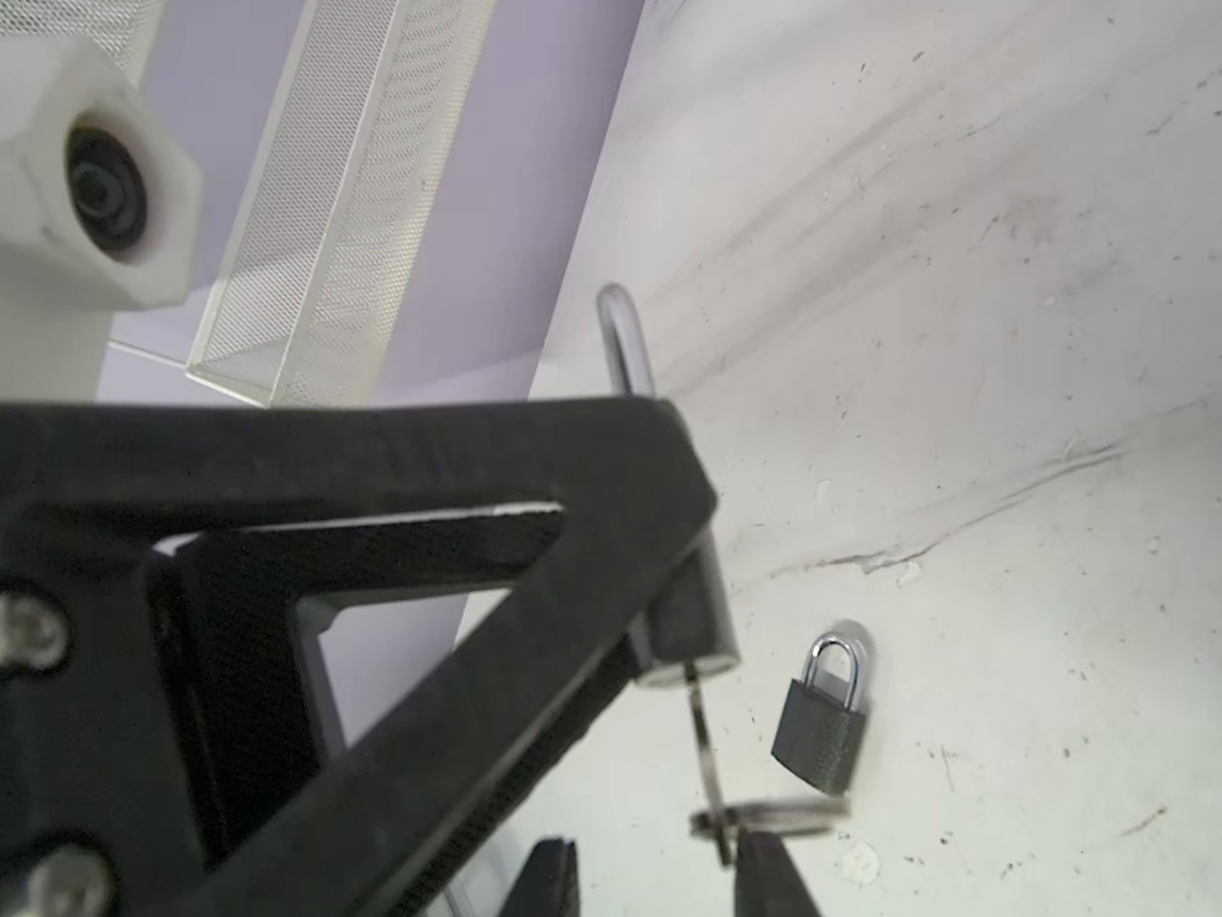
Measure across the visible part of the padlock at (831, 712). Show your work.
Actual span ~ 2.9 cm
Edges: (786, 699), (864, 722)
Span in the image = sqrt((864 - 786)**2 + (722 - 699)**2) = 81 px
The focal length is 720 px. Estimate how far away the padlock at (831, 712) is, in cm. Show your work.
Depth = focal length * actual span / span in the image = 720 * 2.9 / 81 = 25.8 cm
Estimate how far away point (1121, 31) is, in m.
0.246
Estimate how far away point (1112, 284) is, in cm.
22.6
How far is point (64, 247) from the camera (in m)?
0.103
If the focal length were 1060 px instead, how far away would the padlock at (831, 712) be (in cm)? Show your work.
Depth = focal length * actual span / span in the image = 1060 * 2.9 / 81 = 38.0 cm
